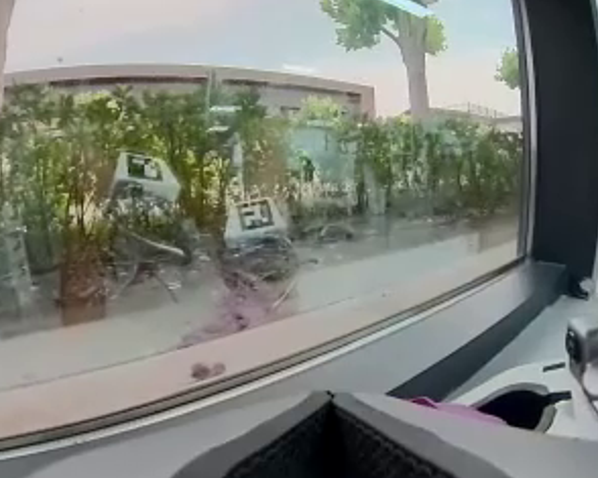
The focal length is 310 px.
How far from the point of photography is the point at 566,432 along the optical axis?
101 mm

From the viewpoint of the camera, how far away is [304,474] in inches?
3.25

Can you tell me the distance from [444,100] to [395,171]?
13.3 cm

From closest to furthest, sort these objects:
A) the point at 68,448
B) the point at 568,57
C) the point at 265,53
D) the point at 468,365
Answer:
the point at 68,448, the point at 265,53, the point at 468,365, the point at 568,57

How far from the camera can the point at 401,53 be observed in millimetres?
302

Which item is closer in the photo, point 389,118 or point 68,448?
point 68,448

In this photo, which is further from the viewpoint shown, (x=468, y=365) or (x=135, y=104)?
(x=468, y=365)

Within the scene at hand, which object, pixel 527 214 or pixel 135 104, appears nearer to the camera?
pixel 135 104

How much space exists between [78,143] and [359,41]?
262 mm

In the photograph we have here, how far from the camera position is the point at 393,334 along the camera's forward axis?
0.958ft

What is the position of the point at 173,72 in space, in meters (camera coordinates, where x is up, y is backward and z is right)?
(0.121, -0.204, -0.092)

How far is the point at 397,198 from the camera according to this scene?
1.066 feet

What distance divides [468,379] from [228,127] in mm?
331

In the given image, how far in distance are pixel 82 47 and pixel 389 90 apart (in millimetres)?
278

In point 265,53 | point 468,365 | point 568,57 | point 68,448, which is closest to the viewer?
point 68,448

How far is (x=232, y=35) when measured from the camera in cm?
21.8

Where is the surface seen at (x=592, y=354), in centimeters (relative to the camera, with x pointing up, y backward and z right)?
(-5.7, -10.7, 14.3)

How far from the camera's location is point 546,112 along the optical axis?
16.32 inches

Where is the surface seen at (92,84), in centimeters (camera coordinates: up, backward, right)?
(10.5, -17.9, -14.2)

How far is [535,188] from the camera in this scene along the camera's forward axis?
17.97 inches

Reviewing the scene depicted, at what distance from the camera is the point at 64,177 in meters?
0.18

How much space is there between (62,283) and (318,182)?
218 millimetres

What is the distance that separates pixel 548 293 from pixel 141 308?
51.9 centimetres
